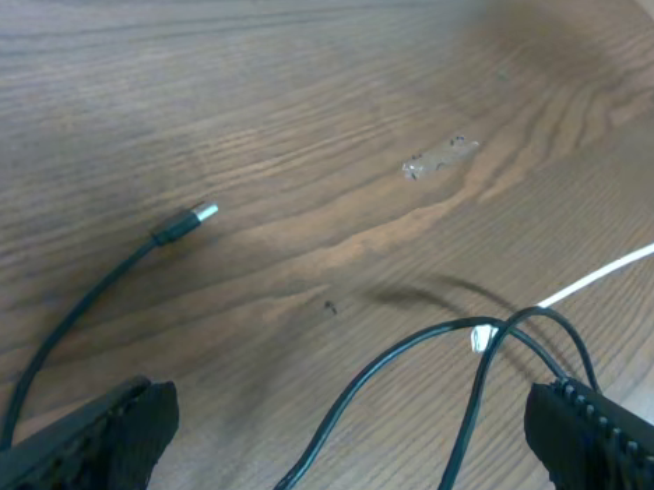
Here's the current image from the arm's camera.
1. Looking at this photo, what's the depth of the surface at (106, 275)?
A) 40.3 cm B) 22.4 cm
B
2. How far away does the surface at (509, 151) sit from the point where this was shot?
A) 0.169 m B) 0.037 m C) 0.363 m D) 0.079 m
C
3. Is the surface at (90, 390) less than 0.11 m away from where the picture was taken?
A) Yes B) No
B
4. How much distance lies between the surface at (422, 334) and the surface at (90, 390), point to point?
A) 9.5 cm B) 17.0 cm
B
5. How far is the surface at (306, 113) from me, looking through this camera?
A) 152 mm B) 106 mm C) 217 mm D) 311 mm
D
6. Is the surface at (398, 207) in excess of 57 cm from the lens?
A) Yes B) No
B
